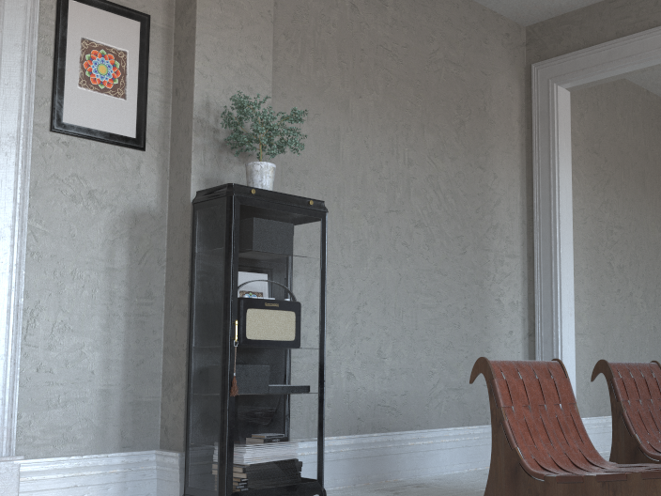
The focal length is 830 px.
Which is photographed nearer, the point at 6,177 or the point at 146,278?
the point at 6,177

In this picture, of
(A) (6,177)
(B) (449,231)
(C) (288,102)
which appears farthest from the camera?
(B) (449,231)

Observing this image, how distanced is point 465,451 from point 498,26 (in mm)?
3097

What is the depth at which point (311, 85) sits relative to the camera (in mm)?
4839

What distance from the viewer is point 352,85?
16.6 feet

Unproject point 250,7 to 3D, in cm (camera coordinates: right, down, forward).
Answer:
(-41, -122, 434)

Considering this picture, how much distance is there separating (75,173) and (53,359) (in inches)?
32.7

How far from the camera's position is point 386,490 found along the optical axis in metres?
4.53

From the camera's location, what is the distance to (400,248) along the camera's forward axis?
521 centimetres

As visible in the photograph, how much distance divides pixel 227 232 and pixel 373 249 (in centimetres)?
160

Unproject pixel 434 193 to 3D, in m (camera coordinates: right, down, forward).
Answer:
(0.69, -0.36, 5.48)

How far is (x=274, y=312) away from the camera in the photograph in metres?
3.71

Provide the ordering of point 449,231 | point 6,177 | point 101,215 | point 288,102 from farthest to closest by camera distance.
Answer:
point 449,231 > point 288,102 > point 101,215 > point 6,177

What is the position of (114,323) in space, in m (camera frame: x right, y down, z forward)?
(-0.98, 0.35, 3.88)

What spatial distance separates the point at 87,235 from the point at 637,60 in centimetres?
386

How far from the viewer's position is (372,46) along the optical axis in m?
5.22

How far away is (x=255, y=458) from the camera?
356cm

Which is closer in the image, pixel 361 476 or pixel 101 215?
pixel 101 215

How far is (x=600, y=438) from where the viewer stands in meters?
6.57

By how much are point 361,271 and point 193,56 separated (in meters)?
1.60

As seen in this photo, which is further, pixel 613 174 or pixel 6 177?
pixel 613 174

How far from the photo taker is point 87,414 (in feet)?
12.3

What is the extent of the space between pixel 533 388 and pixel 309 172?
214cm
